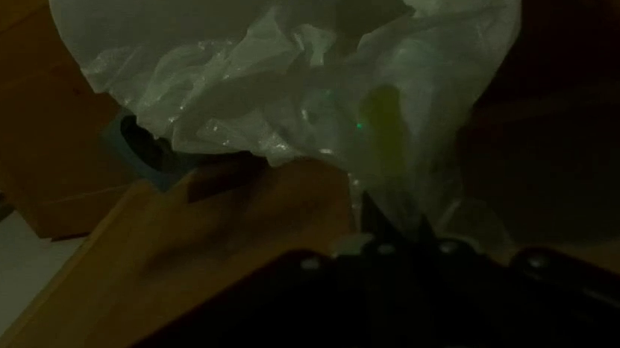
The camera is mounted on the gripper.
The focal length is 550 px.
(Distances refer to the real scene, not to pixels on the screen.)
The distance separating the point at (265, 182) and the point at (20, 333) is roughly 35 centimeters.
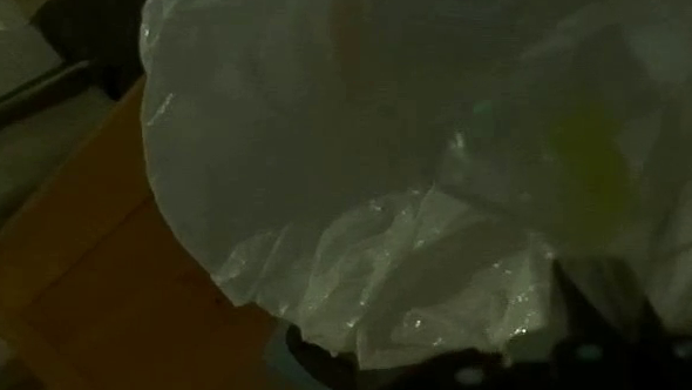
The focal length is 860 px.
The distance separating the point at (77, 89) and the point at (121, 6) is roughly 25 centimeters.
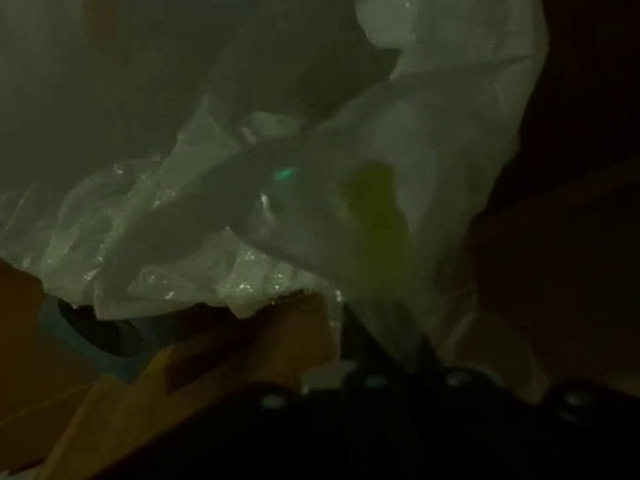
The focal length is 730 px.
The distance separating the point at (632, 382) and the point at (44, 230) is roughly 30 centimeters.
